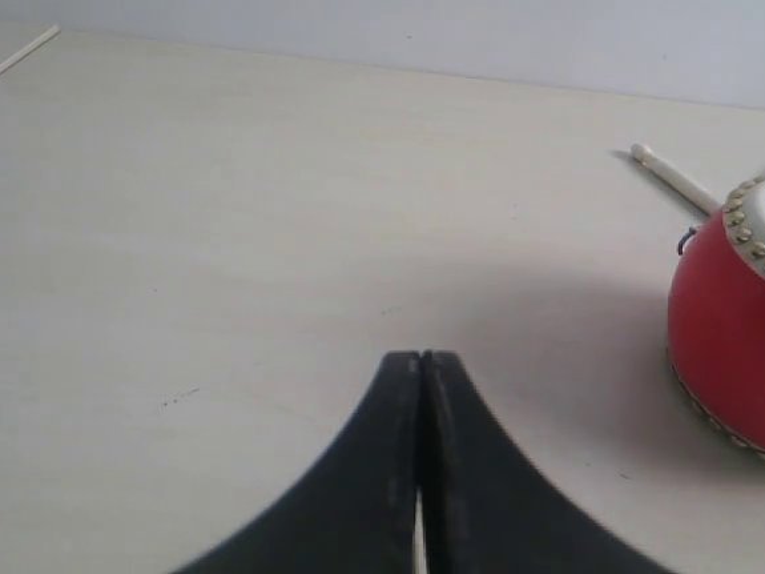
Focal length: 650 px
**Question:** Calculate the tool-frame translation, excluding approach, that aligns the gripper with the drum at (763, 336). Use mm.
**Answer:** right: 148 mm, down: 75 mm

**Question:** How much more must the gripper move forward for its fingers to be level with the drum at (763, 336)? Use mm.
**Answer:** roughly 152 mm

